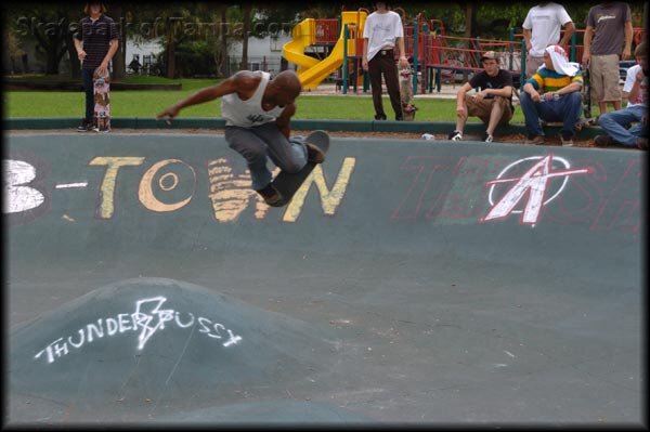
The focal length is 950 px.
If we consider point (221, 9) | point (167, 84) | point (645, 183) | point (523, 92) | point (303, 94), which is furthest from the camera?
point (221, 9)

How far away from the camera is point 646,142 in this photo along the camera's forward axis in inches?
428

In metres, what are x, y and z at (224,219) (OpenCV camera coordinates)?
(-1.18, 0.04, 11.19)

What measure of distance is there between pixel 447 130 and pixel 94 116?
5.04m

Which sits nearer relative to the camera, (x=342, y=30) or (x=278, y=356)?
(x=278, y=356)

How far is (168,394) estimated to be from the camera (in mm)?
6613

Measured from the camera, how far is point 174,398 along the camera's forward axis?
259 inches

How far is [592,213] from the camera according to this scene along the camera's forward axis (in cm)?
997

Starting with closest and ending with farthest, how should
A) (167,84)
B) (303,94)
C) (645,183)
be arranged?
(645,183), (303,94), (167,84)

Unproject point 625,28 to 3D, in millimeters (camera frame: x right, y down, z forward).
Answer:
(3864, -2409, 12219)

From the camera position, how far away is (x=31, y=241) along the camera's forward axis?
425 inches

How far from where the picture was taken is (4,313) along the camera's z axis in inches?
335

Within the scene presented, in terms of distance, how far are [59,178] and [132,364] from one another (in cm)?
543

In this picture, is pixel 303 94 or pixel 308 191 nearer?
pixel 308 191

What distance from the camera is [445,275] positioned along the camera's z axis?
384 inches

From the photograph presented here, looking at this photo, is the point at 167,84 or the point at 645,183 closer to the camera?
the point at 645,183

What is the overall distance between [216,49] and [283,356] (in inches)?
1940

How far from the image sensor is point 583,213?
10016mm

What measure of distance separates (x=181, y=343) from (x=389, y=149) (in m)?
5.30

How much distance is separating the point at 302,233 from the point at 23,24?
37.9 m

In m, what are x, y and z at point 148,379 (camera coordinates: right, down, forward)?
(-1.24, 1.16, 6.72)

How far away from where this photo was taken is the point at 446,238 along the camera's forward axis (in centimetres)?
1046

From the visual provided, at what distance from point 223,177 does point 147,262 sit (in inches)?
69.9
